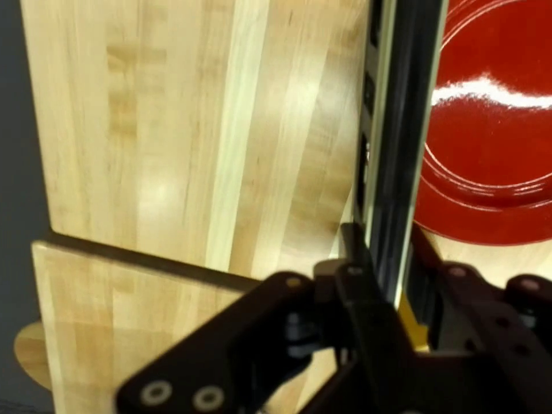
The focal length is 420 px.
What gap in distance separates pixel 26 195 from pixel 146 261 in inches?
5.99

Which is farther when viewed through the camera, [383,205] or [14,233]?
[14,233]

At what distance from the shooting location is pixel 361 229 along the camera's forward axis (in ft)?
0.505

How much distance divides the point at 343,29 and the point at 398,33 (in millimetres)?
244

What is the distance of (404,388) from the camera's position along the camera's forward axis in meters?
0.072

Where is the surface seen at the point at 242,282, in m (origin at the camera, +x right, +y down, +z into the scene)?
(-0.040, 0.093, 0.524)

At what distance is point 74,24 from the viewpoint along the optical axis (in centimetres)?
37.8

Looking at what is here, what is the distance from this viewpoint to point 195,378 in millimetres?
85

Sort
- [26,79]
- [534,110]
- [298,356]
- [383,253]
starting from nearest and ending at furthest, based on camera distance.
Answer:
[298,356] → [383,253] → [534,110] → [26,79]

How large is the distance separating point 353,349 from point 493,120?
0.325 metres

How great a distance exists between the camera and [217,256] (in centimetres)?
49.3

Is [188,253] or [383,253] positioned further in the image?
[188,253]

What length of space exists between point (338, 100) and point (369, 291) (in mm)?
282

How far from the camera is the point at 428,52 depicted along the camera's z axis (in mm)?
115

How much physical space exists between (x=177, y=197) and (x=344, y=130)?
192mm

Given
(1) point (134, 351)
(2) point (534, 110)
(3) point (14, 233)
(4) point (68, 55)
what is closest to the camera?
(2) point (534, 110)

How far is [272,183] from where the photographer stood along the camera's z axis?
42.7 centimetres

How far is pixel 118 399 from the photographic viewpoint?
80mm

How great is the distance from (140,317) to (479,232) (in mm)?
436

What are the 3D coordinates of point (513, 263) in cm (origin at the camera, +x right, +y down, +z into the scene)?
(24.9, 5.9, 42.4)

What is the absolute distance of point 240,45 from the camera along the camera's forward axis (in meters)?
0.360

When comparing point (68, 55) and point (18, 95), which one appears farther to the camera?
point (18, 95)

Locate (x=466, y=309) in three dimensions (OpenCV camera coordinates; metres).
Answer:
(0.046, 0.025, 0.099)
